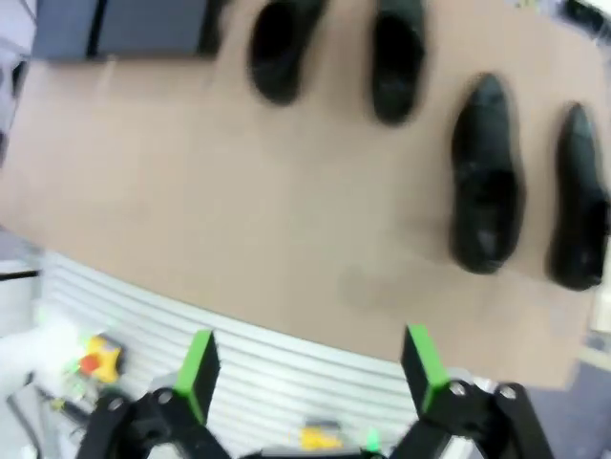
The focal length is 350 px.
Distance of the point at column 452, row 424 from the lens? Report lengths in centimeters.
8.6 cm.
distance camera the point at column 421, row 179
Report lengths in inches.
17.3 in.
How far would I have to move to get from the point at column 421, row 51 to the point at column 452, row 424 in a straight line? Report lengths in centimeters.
39.9 cm.
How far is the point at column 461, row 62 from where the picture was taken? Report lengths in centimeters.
42.6 cm.
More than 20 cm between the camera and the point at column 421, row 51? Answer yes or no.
Yes.
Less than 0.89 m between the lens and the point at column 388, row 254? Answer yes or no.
Yes.
